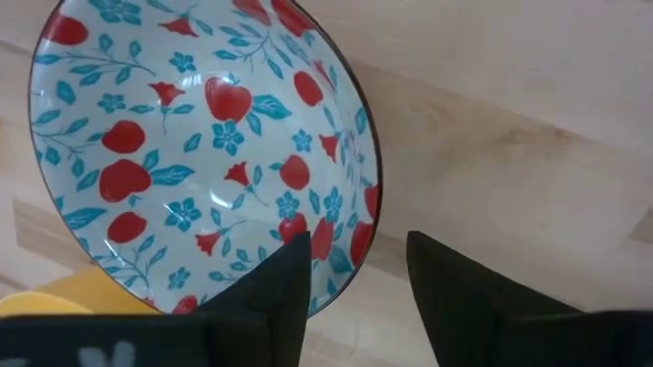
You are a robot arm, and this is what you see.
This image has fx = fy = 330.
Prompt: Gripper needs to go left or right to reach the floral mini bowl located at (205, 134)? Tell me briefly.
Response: Left.

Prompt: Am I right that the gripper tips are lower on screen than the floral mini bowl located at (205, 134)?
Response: Yes.

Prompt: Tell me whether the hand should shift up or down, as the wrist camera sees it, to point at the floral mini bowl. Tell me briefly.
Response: Needs to go up.

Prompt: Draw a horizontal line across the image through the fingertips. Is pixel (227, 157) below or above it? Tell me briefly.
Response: In the image, pixel (227, 157) is above the fingertips.

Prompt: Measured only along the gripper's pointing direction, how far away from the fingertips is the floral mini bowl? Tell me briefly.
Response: Looks like 46 millimeters.

